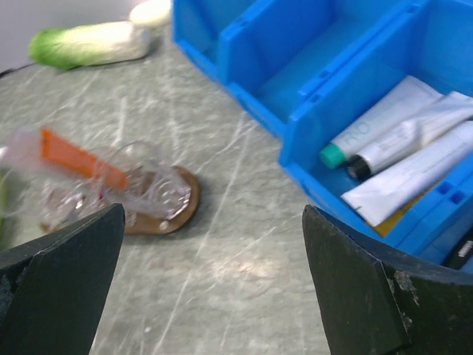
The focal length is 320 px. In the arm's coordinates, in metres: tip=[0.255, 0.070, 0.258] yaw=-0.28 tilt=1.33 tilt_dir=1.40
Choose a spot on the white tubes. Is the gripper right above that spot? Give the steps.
White tubes: pixel (409, 151)
Where the gripper would land: (307, 274)
Error right in the image ≈ 0.131 m
Error up in the image ≈ 0.125 m
Image right, in the arm's axes = (cos(yaw), sin(yaw)) = (cos(-0.28), sin(-0.28)) = (0.961, -0.276)
Image up, in the arm's axes = (-sin(yaw), cos(yaw)) = (0.276, 0.961)
Move = error right × image right + error up × image up = 0.131 × (0.961, -0.276) + 0.125 × (0.276, 0.961) = (0.160, 0.084) m
New position = tip + move = (0.255, 0.070) + (0.160, 0.084) = (0.415, 0.154) m
Distance to move = √(0.160² + 0.084²) = 0.181 m
Lined up (within 0.02 m)? 0.181 ≥ 0.02, so no
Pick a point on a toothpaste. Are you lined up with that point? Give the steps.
Toothpaste: pixel (81, 159)
Where the gripper would land: (307, 274)
Error right in the image ≈ -0.241 m
Error up in the image ≈ 0.134 m
Image right, in the arm's axes = (cos(yaw), sin(yaw)) = (cos(-0.28), sin(-0.28)) = (0.961, -0.276)
Image up, in the arm's axes = (-sin(yaw), cos(yaw)) = (0.276, 0.961)
Move = error right × image right + error up × image up = -0.241 × (0.961, -0.276) + 0.134 × (0.276, 0.961) = (-0.195, 0.195) m
New position = tip + move = (0.255, 0.070) + (-0.195, 0.195) = (0.060, 0.265) m
Distance to move = √((-0.195)² + 0.195²) = 0.276 m
Lined up (within 0.02 m)? 0.276 ≥ 0.02, so no
